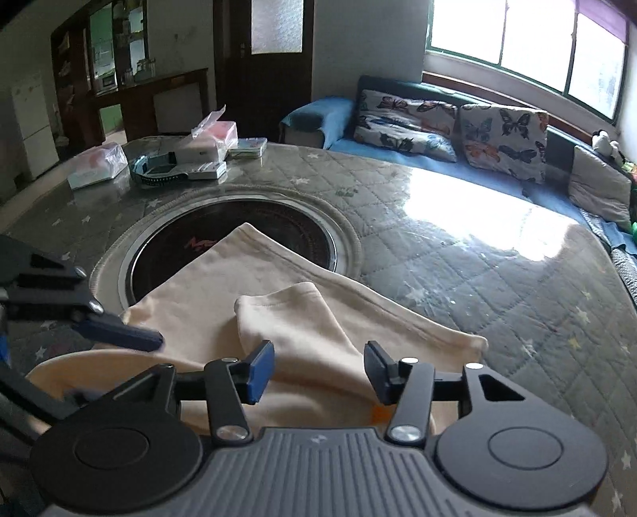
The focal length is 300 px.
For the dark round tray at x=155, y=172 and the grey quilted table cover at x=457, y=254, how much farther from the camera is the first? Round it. 0.13 m
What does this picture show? A robot gripper is in front of a cream piece of clothing or cloth on a round table with a grey star-patterned cover, in a living room with a blue sofa.
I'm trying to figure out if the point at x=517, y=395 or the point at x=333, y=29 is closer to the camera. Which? the point at x=517, y=395
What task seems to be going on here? Probably handling or folding a cream cloth item.
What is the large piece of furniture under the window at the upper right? It is a blue sofa with patterned cushions on it.
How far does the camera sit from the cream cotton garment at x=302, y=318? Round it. 0.24 m
